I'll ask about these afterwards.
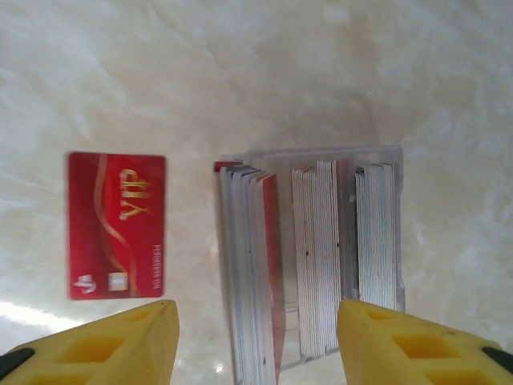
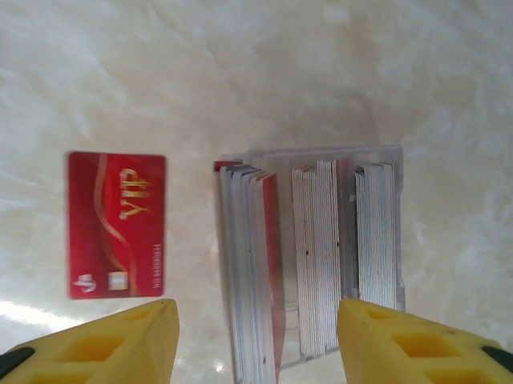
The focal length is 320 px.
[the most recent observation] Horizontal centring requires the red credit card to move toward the right.
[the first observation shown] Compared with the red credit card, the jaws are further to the right in the image.
